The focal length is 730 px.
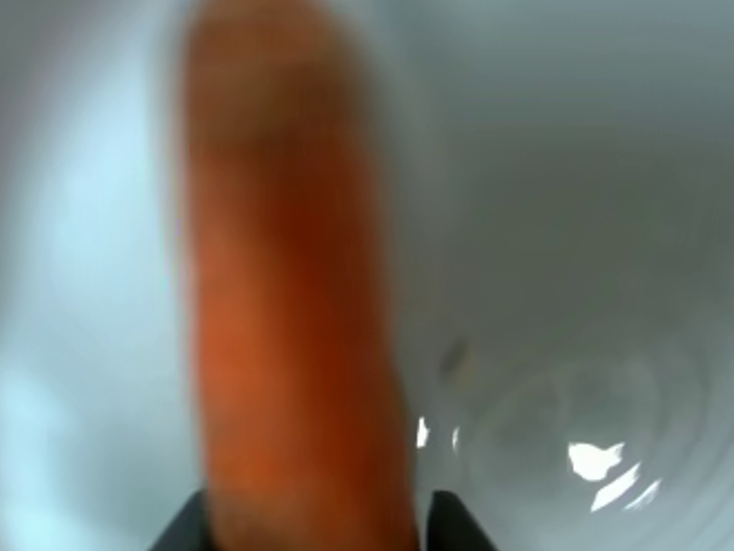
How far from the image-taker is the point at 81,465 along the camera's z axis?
9.1 cm

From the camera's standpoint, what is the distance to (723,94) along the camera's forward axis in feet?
0.308

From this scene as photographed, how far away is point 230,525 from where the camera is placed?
8.2 centimetres

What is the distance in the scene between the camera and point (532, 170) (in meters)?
0.092

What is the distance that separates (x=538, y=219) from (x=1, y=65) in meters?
0.065

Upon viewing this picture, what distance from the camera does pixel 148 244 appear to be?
8.3 centimetres

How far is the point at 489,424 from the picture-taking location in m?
0.105

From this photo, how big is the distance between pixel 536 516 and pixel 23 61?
0.313ft

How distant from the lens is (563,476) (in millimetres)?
113

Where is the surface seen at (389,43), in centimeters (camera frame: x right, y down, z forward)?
(0.2, -2.6, 8.1)

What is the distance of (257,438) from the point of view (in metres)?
0.081

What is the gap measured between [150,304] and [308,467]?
0.027 meters

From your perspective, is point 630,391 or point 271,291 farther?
point 630,391

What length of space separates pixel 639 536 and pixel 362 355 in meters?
0.069

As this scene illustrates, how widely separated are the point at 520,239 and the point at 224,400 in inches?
1.68

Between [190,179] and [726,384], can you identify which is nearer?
[190,179]

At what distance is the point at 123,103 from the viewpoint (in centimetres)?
7.6

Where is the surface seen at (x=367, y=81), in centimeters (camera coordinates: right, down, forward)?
(0.0, -2.2, 8.2)

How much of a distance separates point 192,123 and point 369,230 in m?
0.024

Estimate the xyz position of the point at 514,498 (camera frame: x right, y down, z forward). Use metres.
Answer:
(0.022, 0.034, 0.112)
